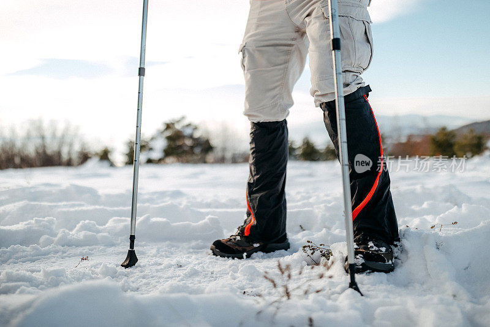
**Question:** distance from camera to the boot sole at column 255, row 250? A rough figure will do. Use a full sentence.
**Answer:** In this image, the depth of the boot sole at column 255, row 250 is roughly 1.6 m.

**Question:** Check whether the distance from the camera to the hiking boot at column 246, row 246 is below 0.7 m. Answer yes or no.
**Answer:** No.

**Question:** Please report the distance between the lens and pixel column 423, row 273. A rough figure will do. Use a full sentence.
**Answer:** From the lens, pixel column 423, row 273 is about 1.2 m away.

**Question:** Please report the distance between the lens and pixel column 243, row 253. A rough figure will do. Use a full sentence.
**Answer:** Pixel column 243, row 253 has a depth from the camera of 1.5 m.

**Question:** In this picture, how far from the camera is pixel column 275, row 204? A rough figure will do. Use a full sentence.
**Answer:** The distance between the lens and pixel column 275, row 204 is 1.6 m.

**Question:** Tell me how far it is between the boot sole at column 255, row 250 and pixel column 363, row 213. A rough figure will do. Use a full sentence.
**Answer:** The distance from the boot sole at column 255, row 250 to pixel column 363, row 213 is 0.5 m.

**Question:** From where this photo was taken, how far away is pixel column 363, row 213? A rough figure will do. Use a full sentence.
**Answer:** Seen from the camera, pixel column 363, row 213 lies at a depth of 1.3 m.

**Question:** how far between pixel column 423, row 273 and the hiking boot at column 246, row 246
A rough figure will do. Use a full sentence.
**Answer:** distance from pixel column 423, row 273 to the hiking boot at column 246, row 246 is roughly 0.6 m

